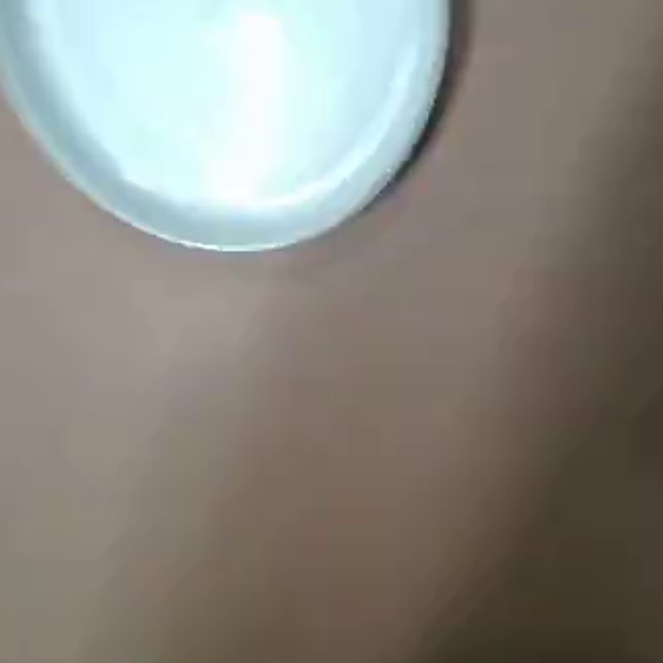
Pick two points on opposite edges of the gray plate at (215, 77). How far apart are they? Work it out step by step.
Physical size ~ 18.3 cm
Edges: (5, 90), (443, 90)
Apparent size = 443 - 5 = 438 px
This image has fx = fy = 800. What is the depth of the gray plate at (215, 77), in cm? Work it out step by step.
Depth = focal length * physical size / apparent size = 800 * 18.3 / 438 = 33.4 cm
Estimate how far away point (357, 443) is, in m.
0.40
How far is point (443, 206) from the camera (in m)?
0.34
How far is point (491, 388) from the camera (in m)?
0.38
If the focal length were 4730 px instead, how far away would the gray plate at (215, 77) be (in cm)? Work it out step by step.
Depth = focal length * physical size / apparent size = 4730 * 18.3 / 438 = 197.6 cm
